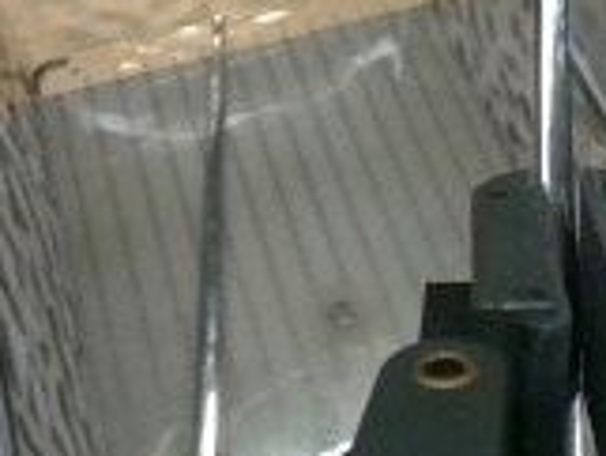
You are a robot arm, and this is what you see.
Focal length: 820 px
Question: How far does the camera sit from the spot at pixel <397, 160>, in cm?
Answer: The camera is 28.6 centimeters from the spot at pixel <397, 160>.

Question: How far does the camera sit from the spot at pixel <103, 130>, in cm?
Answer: The camera is 30.1 centimeters from the spot at pixel <103, 130>.

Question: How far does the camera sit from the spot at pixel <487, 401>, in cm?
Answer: The camera is 6.6 centimeters from the spot at pixel <487, 401>.

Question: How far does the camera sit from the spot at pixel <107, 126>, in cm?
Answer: The camera is 30.1 centimeters from the spot at pixel <107, 126>.

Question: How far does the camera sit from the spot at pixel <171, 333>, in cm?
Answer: The camera is 26.5 centimeters from the spot at pixel <171, 333>.

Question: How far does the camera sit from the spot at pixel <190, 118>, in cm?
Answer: The camera is 30.0 centimeters from the spot at pixel <190, 118>.

